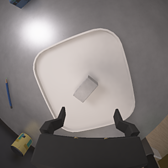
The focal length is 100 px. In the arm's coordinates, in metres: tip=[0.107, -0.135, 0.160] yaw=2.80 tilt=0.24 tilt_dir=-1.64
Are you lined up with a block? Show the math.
Block: at (85, 89)
Spot straight below the gripper: (92, 89)
Gap right in the picture ≈ -0.016 m
Gap up in the picture ≈ 0.001 m
Picture right, in the arm's axes = (cos(yaw), sin(yaw)) = (cos(2.80), sin(2.80)) = (-0.942, 0.335)
Picture up, in the arm's axes = (-sin(yaw), cos(yaw)) = (-0.335, -0.942)
Move = gap right × picture right + gap up × picture up = -0.016 × (-0.942, 0.335) + 0.001 × (-0.335, -0.942) = (0.015, -0.006) m
Target = tip + move = (0.107, -0.135) + (0.015, -0.006) = (0.122, -0.141) m
Distance to move = √(0.015² + (-0.006)²) = 0.016 m
Lined up (within 0.02 m)? 0.016 < 0.02, so yes
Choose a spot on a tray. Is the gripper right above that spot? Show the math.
Tray: at (73, 69)
Spot straight below the gripper: (92, 89)
Gap right in the picture ≈ -0.059 m
Gap up in the picture ≈ 0.048 m
Picture right, in the arm's axes = (cos(yaw), sin(yaw)) = (cos(2.80), sin(2.80)) = (-0.942, 0.335)
Picture up, in the arm's axes = (-sin(yaw), cos(yaw)) = (-0.335, -0.942)
Move = gap right × picture right + gap up × picture up = -0.059 × (-0.942, 0.335) + 0.048 × (-0.335, -0.942) = (0.039, -0.065) m
Target = tip + move = (0.107, -0.135) + (0.039, -0.065) = (0.146, -0.200) m
Distance to move = √(0.039² + (-0.065)²) = 0.076 m
Lined up (within 0.02 m)? 0.076 ≥ 0.02, so no
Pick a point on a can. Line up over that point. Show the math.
Can: at (21, 144)
Spot straight below the gripper: (92, 89)
Gap right in the picture ≈ -0.293 m
Gap up in the picture ≈ -0.278 m
Picture right, in the arm's axes = (cos(yaw), sin(yaw)) = (cos(2.80), sin(2.80)) = (-0.942, 0.335)
Picture up, in the arm's axes = (-sin(yaw), cos(yaw)) = (-0.335, -0.942)
Move = gap right × picture right + gap up × picture up = -0.293 × (-0.942, 0.335) + (-0.278) × (-0.335, -0.942) = (0.369, 0.164) m
Target = tip + move = (0.107, -0.135) + (0.369, 0.164) = (0.476, 0.029) m
Distance to move = √(0.369² + 0.164²) = 0.404 m
Lined up to begin with (within 0.02 m)? 0.404 ≥ 0.02, so no
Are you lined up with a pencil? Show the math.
Pencil: at (8, 94)
Spot straight below the gripper: (92, 89)
Gap right in the picture ≈ -0.349 m
Gap up in the picture ≈ -0.061 m
Picture right, in the arm's axes = (cos(yaw), sin(yaw)) = (cos(2.80), sin(2.80)) = (-0.942, 0.335)
Picture up, in the arm's axes = (-sin(yaw), cos(yaw)) = (-0.335, -0.942)
Move = gap right × picture right + gap up × picture up = -0.349 × (-0.942, 0.335) + (-0.061) × (-0.335, -0.942) = (0.349, -0.059) m
Target = tip + move = (0.107, -0.135) + (0.349, -0.059) = (0.456, -0.194) m
Distance to move = √(0.349² + (-0.059)²) = 0.354 m
Lined up (within 0.02 m)? 0.354 ≥ 0.02, so no
